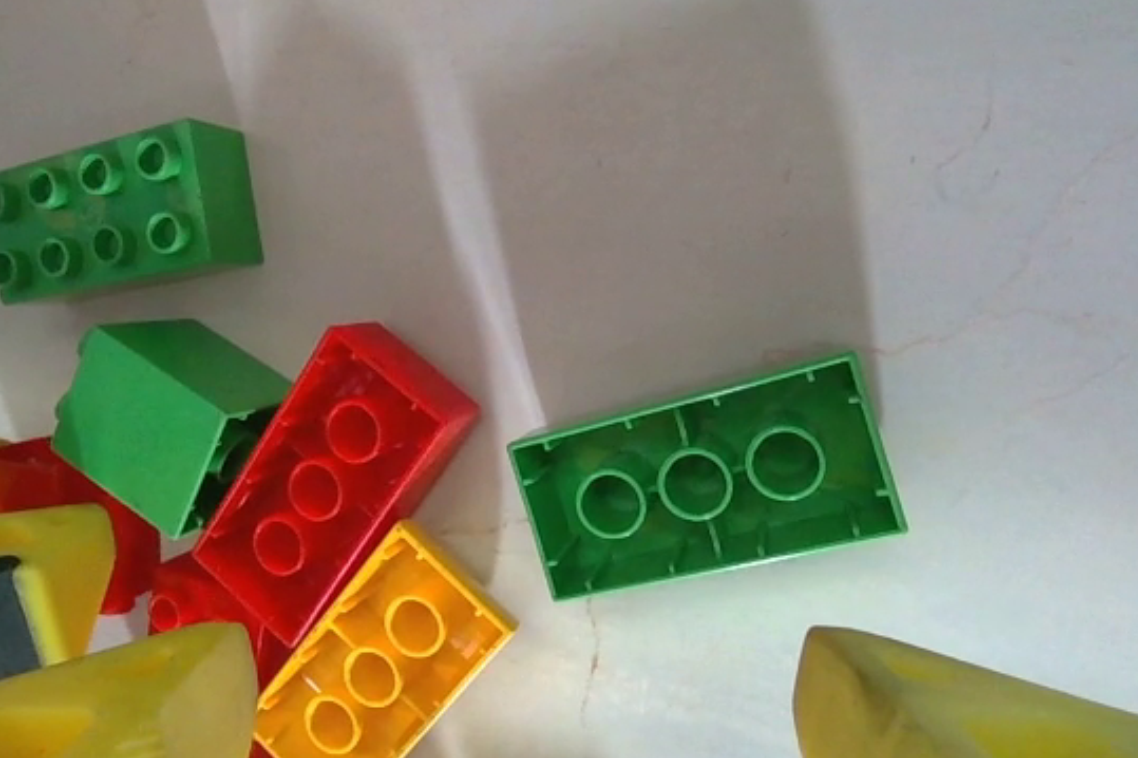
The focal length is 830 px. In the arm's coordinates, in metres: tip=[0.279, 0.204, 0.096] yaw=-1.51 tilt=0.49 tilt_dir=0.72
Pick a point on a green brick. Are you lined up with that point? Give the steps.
Green brick: at (761, 469)
Going straight down, the gripper lands at: (631, 525)
Gap right in the picture ~ 0.023 m
Gap up in the picture ~ 0.013 m
Picture right, in the arm's axes = (cos(yaw), sin(yaw)) = (cos(-1.51), sin(-1.51)) = (0.061, -0.998)
Picture up, in the arm's axes = (-sin(yaw), cos(yaw)) = (0.998, 0.061)
Move = gap right * picture right + gap up * picture up = 0.023 * (0.061, -0.998) + 0.013 * (0.998, 0.061) = (0.014, -0.022) m
Target = tip + move = (0.279, 0.204) + (0.014, -0.022) = (0.293, 0.182) m
Length of the move = sqrt(0.014**2 + (-0.022)**2) = 0.026 m
Lined up (within 0.02 m)? 0.026 >= 0.02, so no
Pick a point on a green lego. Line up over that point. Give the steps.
Green lego: at (165, 410)
Going straight down, the gripper lands at: (631, 525)
Gap right in the picture ~ -0.095 m
Gap up in the picture ~ 0.018 m
Picture right, in the arm's axes = (cos(yaw), sin(yaw)) = (cos(-1.51), sin(-1.51)) = (0.061, -0.998)
Picture up, in the arm's axes = (-sin(yaw), cos(yaw)) = (0.998, 0.061)
Move = gap right * picture right + gap up * picture up = -0.095 * (0.061, -0.998) + 0.018 * (0.998, 0.061) = (0.012, 0.096) m
Target = tip + move = (0.279, 0.204) + (0.012, 0.096) = (0.291, 0.300) m
Length of the move = sqrt(0.012**2 + 0.096**2) = 0.097 m
Lined up before moving (within 0.02 m)? 0.097 >= 0.02, so no
